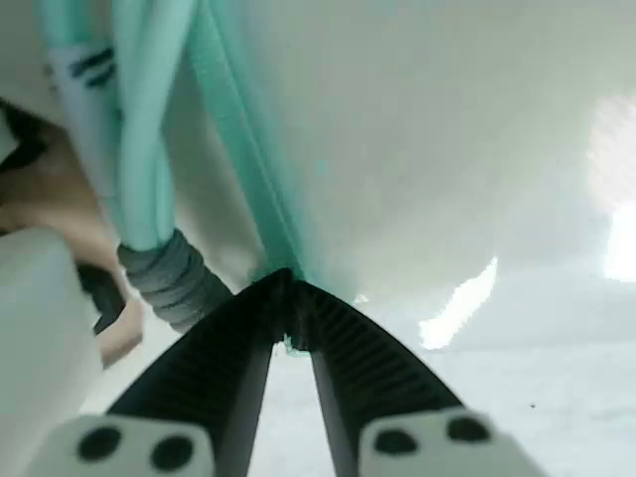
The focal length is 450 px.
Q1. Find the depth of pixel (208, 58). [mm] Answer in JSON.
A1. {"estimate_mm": 116}

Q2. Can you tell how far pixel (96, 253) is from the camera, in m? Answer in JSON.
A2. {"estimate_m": 0.159}

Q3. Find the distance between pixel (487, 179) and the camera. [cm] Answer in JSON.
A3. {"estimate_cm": 14.2}

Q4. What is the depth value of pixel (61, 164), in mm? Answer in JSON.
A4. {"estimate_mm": 141}

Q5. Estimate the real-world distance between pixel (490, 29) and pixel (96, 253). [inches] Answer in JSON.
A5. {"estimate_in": 5.7}

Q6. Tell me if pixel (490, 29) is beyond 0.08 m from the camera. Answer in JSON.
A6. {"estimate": true}

